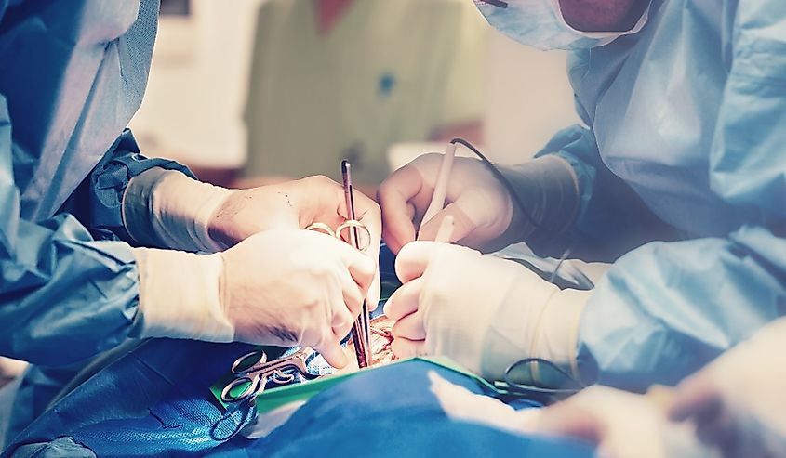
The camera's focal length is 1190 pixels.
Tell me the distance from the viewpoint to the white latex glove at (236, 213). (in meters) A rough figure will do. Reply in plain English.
I'd estimate 0.99 m.
